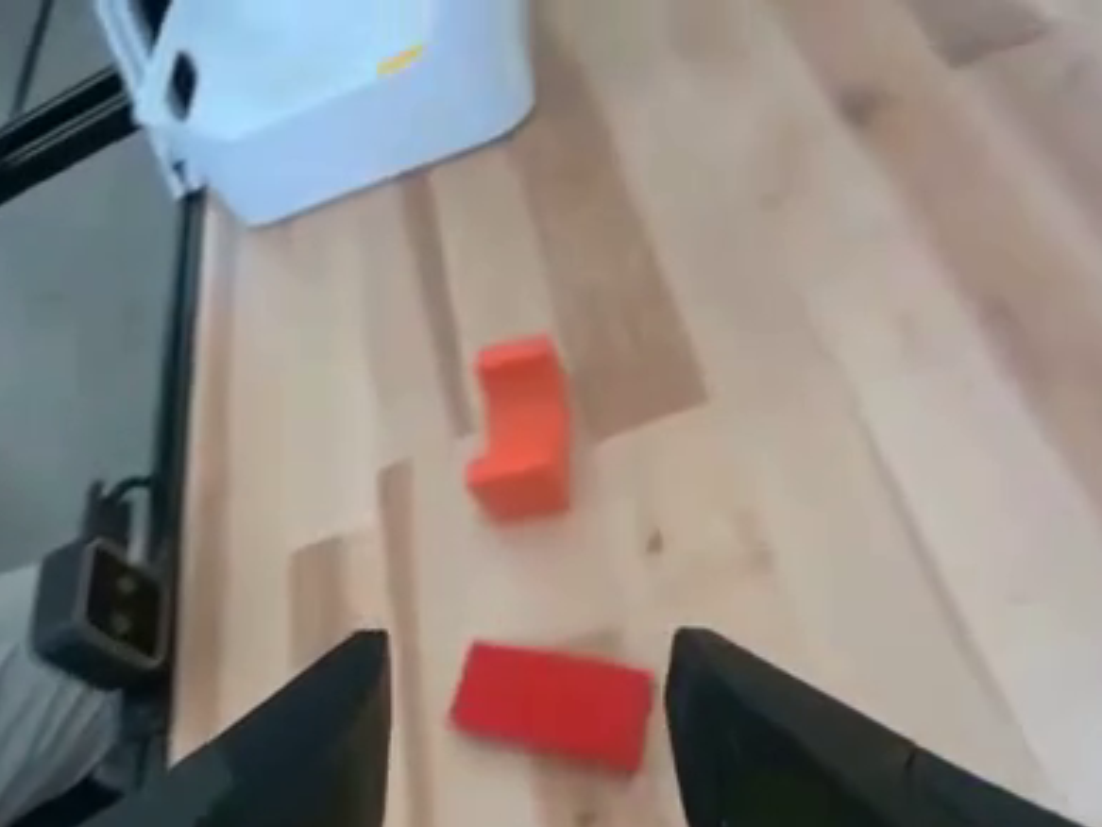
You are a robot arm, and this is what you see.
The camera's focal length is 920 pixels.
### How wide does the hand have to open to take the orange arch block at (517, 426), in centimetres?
I'd estimate 3.3 cm.

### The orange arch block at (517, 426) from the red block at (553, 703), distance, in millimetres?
Around 113 mm, point to point.

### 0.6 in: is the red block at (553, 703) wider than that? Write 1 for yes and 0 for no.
1

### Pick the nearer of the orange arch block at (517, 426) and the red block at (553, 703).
It looks like the red block is nearer.

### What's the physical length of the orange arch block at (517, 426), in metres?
It measures roughly 0.069 m.

